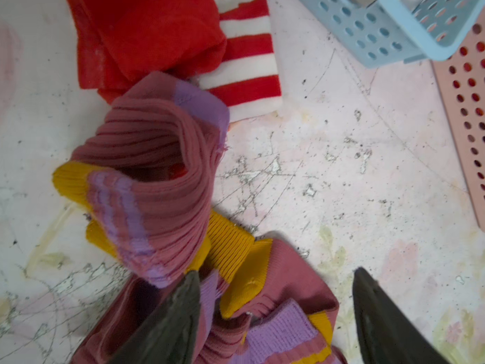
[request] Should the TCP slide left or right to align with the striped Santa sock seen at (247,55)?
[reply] left
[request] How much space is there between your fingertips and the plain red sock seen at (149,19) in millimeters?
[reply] 168 mm
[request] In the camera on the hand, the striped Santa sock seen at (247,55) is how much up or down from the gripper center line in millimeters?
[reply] up: 68 mm
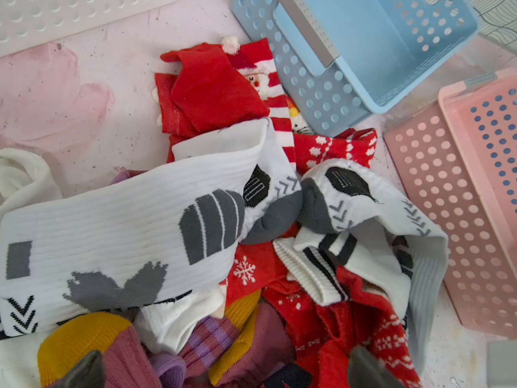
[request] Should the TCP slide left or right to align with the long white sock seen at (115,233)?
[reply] left
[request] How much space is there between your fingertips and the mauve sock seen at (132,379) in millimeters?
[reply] 90 mm
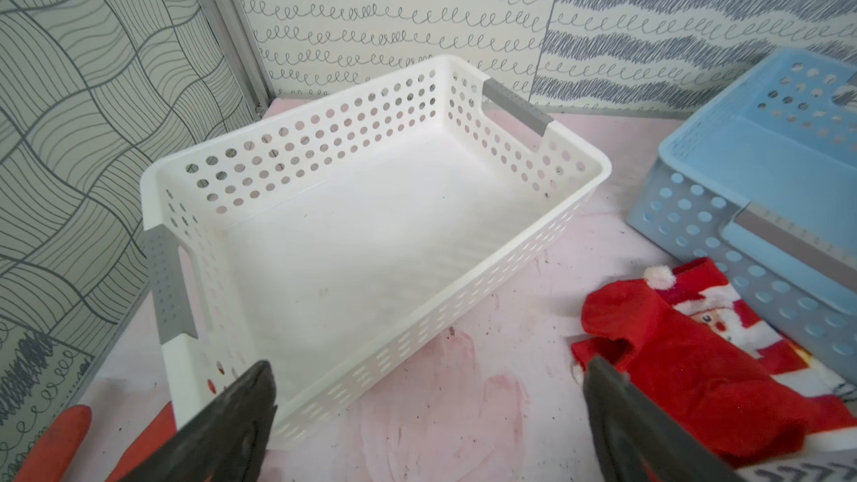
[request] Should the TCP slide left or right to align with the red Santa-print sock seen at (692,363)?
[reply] right
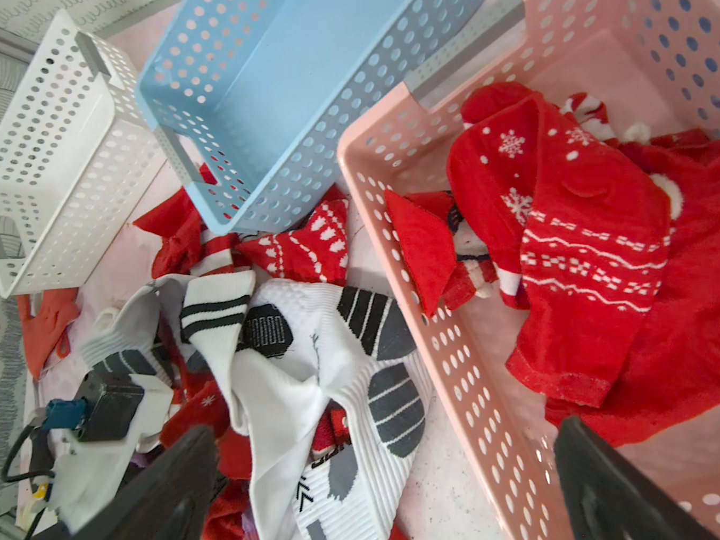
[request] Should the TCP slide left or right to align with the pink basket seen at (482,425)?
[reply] right
